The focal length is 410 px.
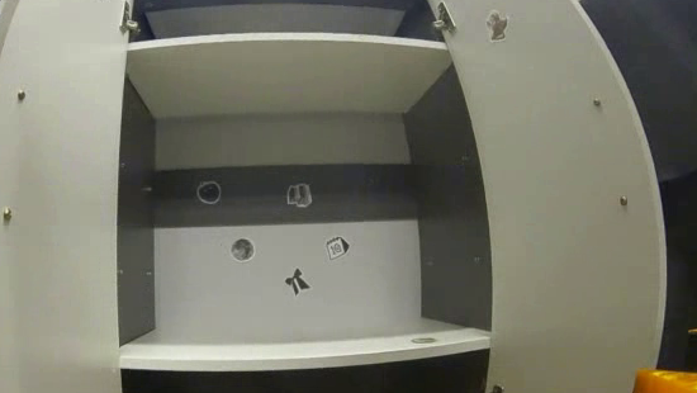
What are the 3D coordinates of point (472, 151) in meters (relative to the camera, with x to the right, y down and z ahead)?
(0.190, -0.079, 0.595)

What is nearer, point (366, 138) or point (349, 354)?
point (349, 354)

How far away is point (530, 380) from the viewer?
0.39 metres

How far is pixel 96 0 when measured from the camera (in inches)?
14.96

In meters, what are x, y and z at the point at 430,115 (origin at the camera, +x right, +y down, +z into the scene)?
(0.161, -0.171, 0.747)

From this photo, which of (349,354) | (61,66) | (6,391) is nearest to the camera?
(6,391)

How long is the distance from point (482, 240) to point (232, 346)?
0.39m

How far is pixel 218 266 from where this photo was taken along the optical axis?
711 mm

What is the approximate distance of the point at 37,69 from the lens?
244 mm

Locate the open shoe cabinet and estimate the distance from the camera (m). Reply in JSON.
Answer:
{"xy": [285, 353], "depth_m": 0.449}

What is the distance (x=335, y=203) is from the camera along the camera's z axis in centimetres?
79.9

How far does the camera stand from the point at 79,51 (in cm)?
33.3

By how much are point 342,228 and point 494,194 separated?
1.160 ft

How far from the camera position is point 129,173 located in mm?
553

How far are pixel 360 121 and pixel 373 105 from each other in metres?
0.05

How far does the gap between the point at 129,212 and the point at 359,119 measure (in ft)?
1.69

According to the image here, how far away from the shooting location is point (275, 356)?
42.1cm

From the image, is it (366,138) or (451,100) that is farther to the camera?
(366,138)
